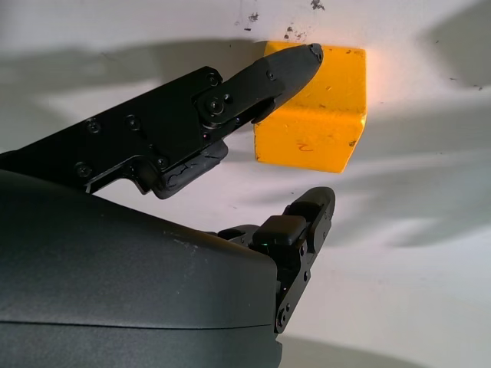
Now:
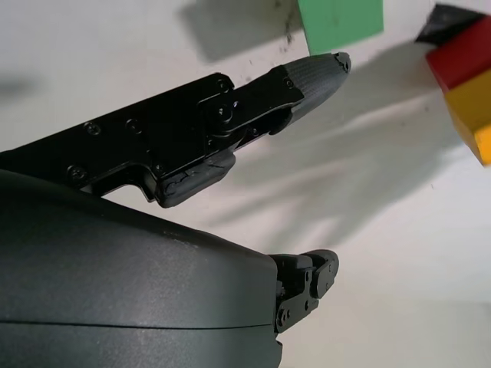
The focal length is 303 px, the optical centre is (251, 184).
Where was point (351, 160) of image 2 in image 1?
[444, 166]
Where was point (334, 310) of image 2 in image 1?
[393, 300]
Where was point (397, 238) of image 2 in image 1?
out of view
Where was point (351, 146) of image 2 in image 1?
[448, 146]
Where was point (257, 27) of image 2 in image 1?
out of view
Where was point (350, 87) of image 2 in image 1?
[468, 49]
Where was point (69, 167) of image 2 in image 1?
on the gripper
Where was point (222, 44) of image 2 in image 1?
out of view
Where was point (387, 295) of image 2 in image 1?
[465, 301]
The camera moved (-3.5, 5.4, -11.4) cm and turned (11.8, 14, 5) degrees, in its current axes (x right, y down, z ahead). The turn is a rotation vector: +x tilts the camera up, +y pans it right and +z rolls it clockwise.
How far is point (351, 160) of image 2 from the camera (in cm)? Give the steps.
In image 1: (444, 166)
Lens distortion: small
Without the rotation = (444, 166) rotated by (-11.8, -14, -5) degrees = (353, 215)
Parallax in y = 215 − 160 = 55 px
Pixels from centre = 215 − 184 = 31 px
Depth = (focal length × move down − pixels from centre × move ahead) / parallax = (303 × 5.4 − 31 × (-11.4)) / 55 = (1636.2 − (-353.4)) / 55 = 1989.6 / 55 = 36.2 cm
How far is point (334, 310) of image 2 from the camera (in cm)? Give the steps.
In image 1: (393, 300)
Lens distortion: small
Without the rotation = (393, 300) rotated by (-11.8, -14, -5) degrees = (332, 354)
Parallax in y = 354 − 310 = 44 px
Pixels from centre = 354 − 184 = 170 px
Depth = (focal length × move down − pixels from centre × move ahead) / parallax = (303 × 5.4 − 170 × (-11.4)) / 44 = (1636.2 − (-1938)) / 44 = 3574.2 / 44 = 81.2 cm
